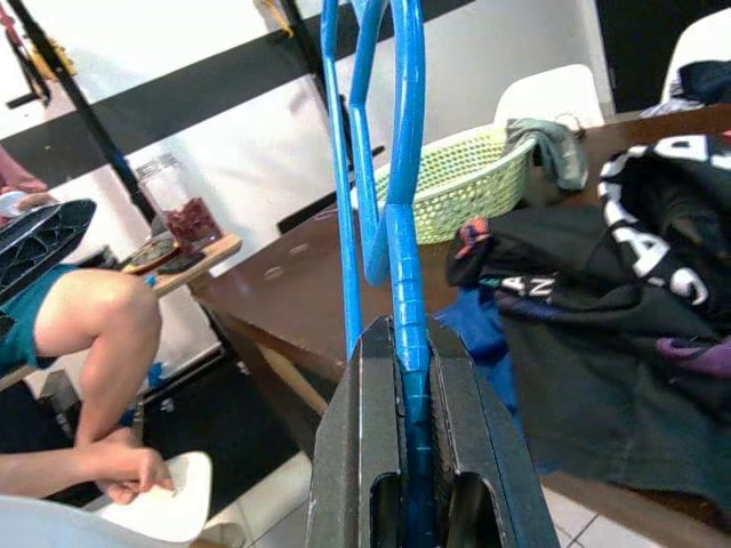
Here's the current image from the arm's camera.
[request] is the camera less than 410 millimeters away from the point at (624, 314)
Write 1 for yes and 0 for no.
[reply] 1
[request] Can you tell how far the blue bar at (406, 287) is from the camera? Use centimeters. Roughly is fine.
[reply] Roughly 9 centimeters
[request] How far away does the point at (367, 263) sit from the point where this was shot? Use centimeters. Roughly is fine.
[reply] Roughly 13 centimeters
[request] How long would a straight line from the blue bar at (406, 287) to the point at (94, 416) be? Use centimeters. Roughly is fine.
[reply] Roughly 99 centimeters
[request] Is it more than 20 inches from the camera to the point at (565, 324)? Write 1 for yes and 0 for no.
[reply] 0
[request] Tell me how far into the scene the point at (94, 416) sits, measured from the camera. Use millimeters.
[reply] Roughly 885 millimeters
